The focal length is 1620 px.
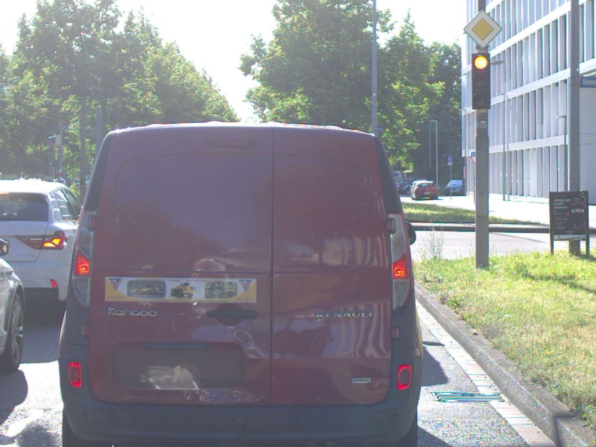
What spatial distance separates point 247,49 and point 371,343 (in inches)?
2443

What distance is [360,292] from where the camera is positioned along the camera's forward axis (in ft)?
24.7

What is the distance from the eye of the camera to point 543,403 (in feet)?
34.3

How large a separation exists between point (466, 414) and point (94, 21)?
58477mm

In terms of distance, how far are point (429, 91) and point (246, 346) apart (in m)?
62.1

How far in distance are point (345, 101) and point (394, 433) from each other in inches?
2304

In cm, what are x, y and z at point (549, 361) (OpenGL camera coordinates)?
(190, -104, -1220)

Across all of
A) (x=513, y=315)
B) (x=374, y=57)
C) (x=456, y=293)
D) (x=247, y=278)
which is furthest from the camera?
(x=374, y=57)

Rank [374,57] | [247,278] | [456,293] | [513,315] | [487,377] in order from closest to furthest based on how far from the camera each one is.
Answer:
[247,278] < [487,377] < [513,315] < [456,293] < [374,57]

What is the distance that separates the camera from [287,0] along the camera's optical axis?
69.7 metres

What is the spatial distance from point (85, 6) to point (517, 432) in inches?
2387

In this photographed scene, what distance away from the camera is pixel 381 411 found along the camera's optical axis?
751cm

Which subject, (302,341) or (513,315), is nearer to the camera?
(302,341)

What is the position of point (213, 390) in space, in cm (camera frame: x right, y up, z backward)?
(-39, -76, -748)

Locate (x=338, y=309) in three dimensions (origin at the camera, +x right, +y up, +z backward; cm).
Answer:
(19, -40, -751)

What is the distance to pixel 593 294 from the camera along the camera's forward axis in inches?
733

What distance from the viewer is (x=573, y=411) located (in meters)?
9.95

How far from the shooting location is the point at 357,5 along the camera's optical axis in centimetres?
7070

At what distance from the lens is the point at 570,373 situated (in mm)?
11367

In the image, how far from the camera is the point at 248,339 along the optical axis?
745cm

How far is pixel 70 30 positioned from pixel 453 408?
57653 mm

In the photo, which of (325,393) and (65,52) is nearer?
(325,393)

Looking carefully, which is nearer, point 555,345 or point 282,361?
point 282,361
